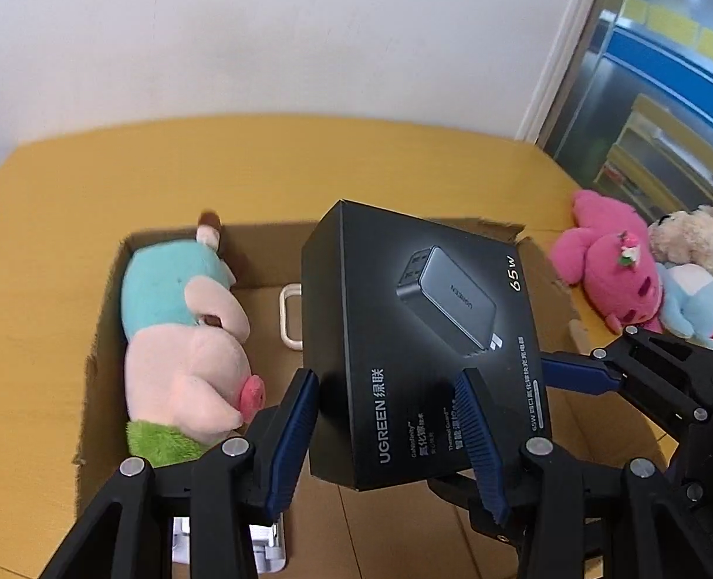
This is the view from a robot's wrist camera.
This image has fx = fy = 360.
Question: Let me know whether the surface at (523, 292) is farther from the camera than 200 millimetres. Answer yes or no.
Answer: No

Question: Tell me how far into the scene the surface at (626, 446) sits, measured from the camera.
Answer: 249 millimetres

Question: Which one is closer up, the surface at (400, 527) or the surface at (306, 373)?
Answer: The surface at (306, 373)

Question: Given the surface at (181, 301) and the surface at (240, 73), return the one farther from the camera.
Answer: The surface at (240, 73)

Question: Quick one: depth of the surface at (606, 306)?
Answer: 412 millimetres

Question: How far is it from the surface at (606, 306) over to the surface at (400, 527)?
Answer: 393 millimetres

